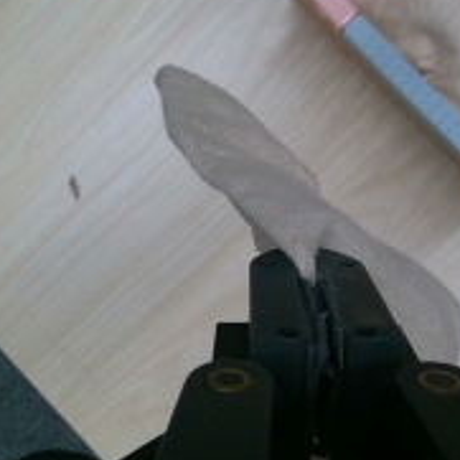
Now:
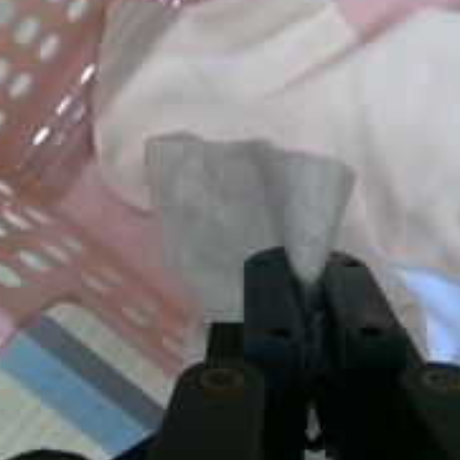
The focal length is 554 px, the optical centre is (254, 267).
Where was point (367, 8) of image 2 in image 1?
out of view
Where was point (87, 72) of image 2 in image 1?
out of view
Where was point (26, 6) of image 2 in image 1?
out of view
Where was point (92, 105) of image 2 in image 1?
out of view
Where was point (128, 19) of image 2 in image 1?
out of view
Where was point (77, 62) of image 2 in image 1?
out of view
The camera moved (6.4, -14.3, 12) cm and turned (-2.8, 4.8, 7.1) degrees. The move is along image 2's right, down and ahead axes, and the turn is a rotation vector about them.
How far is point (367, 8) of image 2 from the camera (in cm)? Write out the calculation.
Same point in image 1: out of view, so can't triangulate
Estimated depth ~ 19.0 cm
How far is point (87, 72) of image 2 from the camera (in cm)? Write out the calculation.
Same point in image 1: out of view, so can't triangulate
Estimated depth ~ 19.0 cm
